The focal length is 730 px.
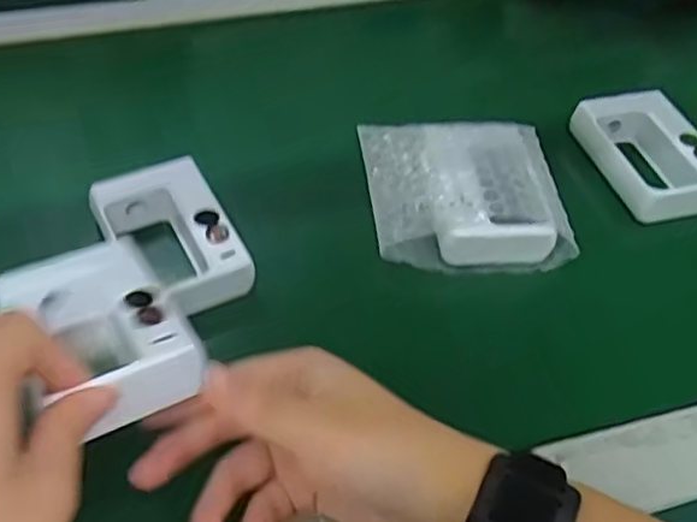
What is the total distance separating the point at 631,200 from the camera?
465 mm

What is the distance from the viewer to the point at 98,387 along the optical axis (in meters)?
0.263

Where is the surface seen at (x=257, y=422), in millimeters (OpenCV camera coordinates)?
(-33, 57, 259)

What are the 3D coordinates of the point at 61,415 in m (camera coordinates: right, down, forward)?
(-0.099, 0.053, 0.248)

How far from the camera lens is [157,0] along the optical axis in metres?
0.711

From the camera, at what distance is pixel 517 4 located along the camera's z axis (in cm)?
65.4

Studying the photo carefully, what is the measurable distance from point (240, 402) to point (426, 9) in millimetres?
529

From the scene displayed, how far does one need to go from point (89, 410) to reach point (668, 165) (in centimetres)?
39.3

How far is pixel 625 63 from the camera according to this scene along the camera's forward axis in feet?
2.399

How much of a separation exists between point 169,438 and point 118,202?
16.7cm

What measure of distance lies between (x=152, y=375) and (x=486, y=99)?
0.540 metres

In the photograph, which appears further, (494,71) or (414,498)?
(494,71)

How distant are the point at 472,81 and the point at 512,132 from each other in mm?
270

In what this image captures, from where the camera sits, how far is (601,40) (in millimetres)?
705

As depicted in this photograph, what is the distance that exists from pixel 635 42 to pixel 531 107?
110mm

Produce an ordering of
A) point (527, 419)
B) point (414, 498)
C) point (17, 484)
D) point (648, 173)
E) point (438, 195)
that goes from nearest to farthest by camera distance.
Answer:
point (17, 484)
point (414, 498)
point (438, 195)
point (648, 173)
point (527, 419)

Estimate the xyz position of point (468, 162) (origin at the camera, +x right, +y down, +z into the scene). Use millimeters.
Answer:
(71, -58, 438)

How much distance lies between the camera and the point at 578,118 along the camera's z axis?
1.636ft

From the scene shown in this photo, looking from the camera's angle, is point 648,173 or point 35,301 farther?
point 648,173

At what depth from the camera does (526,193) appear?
0.422 m

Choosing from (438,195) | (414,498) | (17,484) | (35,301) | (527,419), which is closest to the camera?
(17,484)

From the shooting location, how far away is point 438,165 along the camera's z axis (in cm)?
44.2

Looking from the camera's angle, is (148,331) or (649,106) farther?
(649,106)
